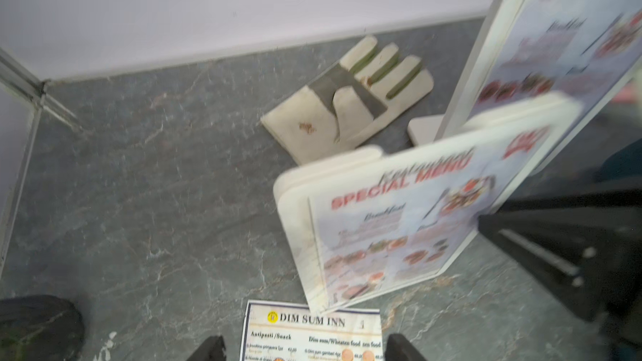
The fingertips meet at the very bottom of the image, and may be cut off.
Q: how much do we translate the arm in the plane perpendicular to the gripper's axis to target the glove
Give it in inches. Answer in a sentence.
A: Shift it 3 in to the right and 2 in up.
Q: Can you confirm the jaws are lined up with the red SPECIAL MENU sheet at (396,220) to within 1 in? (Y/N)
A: N
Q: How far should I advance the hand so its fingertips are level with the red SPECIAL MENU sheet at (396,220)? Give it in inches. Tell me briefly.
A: Approximately 3 in.
